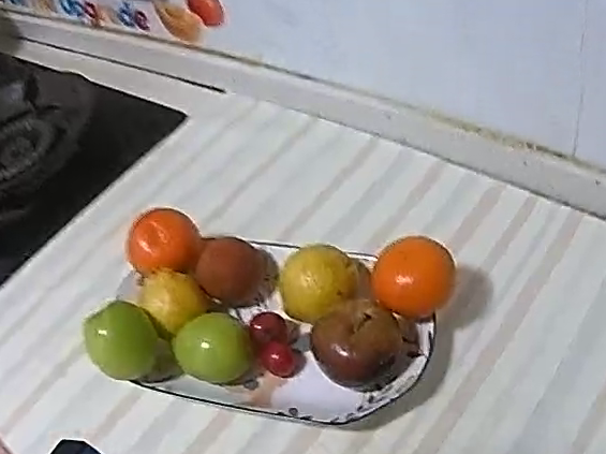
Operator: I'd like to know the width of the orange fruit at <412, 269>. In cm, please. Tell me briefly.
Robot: Maybe 5.9cm.
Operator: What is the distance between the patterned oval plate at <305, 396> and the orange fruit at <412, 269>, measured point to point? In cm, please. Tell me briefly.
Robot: ~12.5cm
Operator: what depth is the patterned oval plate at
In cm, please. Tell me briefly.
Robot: Roughly 49.3cm.
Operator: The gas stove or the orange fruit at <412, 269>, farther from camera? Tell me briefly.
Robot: The farther one is the gas stove.
